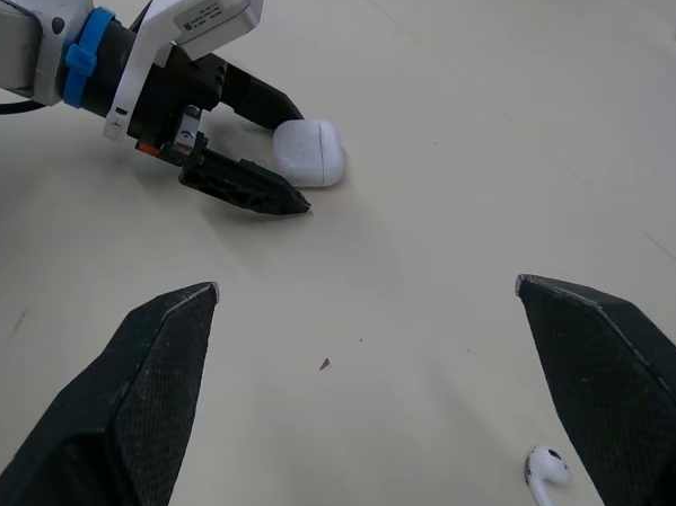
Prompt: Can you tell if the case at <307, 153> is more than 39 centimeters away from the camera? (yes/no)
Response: no

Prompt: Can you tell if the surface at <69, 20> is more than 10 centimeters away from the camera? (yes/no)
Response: yes

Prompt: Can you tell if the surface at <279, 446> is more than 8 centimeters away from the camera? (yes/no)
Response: yes

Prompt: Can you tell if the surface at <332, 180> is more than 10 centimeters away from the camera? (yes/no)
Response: yes

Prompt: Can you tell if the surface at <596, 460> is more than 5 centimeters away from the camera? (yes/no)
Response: yes

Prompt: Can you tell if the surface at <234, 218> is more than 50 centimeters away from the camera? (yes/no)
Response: no

